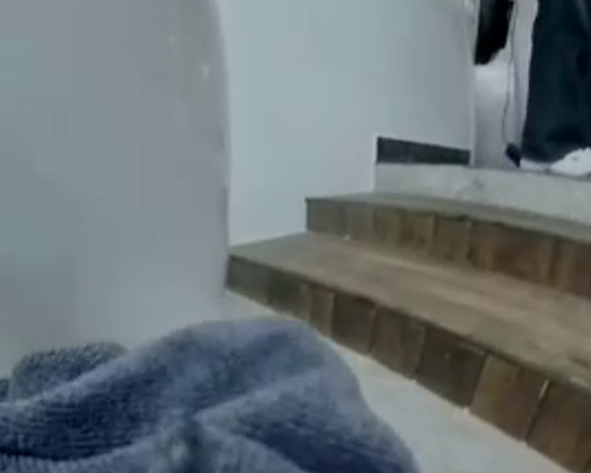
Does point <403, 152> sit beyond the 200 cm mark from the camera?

no

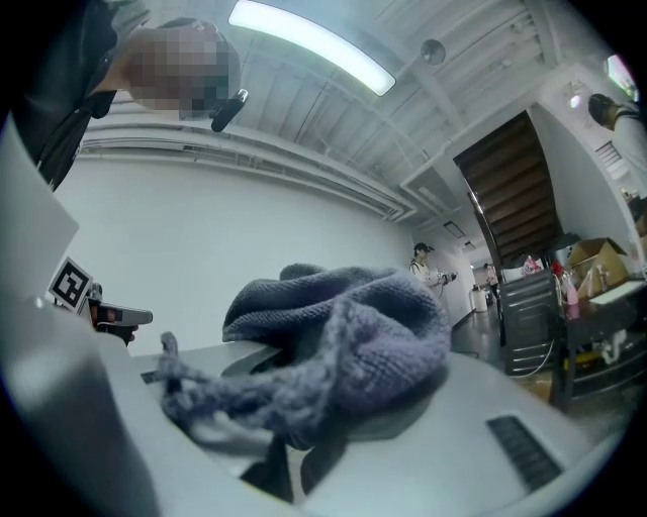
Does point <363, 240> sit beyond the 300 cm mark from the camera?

no

